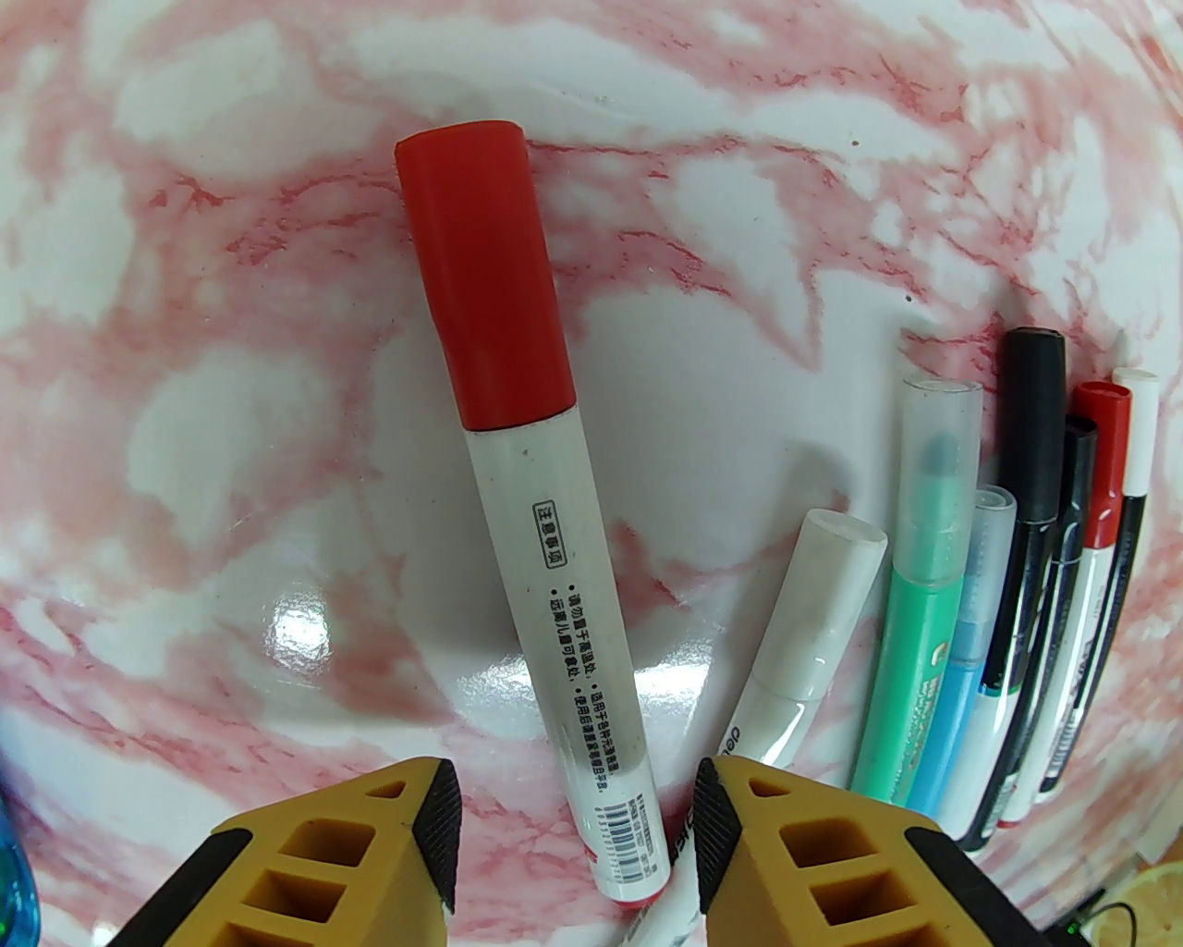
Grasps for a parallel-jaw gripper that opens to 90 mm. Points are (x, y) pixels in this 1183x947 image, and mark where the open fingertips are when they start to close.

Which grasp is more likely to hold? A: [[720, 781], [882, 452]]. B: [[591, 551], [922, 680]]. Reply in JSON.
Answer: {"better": "A", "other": "blocked"}

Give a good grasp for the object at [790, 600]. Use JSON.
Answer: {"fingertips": [[738, 766], [833, 461]]}

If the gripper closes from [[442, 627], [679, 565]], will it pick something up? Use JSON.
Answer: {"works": true}

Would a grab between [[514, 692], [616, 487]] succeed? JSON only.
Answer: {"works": false, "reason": "too_narrow"}

